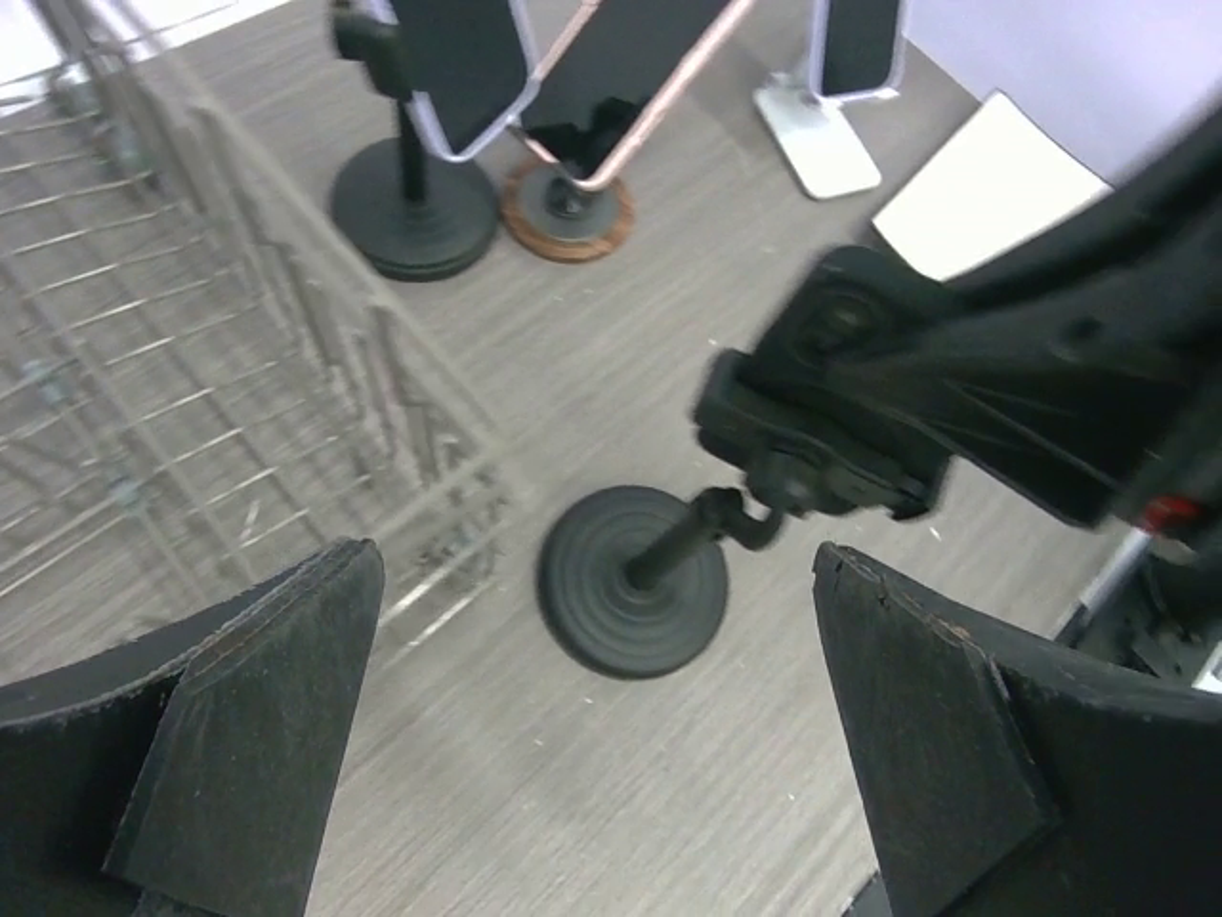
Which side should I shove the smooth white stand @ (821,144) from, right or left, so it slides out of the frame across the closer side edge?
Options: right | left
left
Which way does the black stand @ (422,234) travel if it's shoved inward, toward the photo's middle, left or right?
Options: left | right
right
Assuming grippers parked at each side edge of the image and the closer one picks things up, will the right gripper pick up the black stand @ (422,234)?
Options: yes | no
no
